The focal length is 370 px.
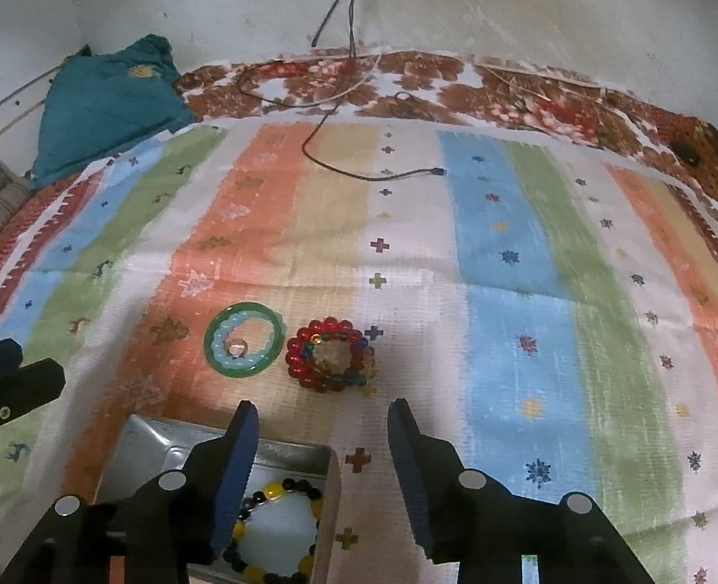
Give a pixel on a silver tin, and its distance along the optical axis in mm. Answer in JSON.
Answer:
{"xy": [151, 441], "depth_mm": 211}

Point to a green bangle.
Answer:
(244, 348)

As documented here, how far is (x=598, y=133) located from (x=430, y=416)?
0.764 metres

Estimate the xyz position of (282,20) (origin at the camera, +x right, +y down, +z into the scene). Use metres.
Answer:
(-0.184, -0.734, 0.773)

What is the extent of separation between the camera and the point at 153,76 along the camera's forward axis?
2.364 ft

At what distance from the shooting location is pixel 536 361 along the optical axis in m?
0.290

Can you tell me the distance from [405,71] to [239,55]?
0.481m

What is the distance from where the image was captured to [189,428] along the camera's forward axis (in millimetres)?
197

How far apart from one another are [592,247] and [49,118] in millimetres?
1180

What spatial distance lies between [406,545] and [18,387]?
234 millimetres

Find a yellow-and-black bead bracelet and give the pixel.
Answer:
(279, 534)

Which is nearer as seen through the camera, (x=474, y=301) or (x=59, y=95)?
(x=474, y=301)

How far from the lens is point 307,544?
7.71 inches

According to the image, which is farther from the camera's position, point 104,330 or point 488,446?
point 104,330

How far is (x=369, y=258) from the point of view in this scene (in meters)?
0.376

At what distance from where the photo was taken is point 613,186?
514 millimetres

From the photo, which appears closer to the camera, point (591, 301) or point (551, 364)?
point (551, 364)

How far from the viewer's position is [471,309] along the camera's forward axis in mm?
321

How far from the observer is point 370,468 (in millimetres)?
236

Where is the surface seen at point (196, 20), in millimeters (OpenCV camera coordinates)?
(-436, -797, 763)
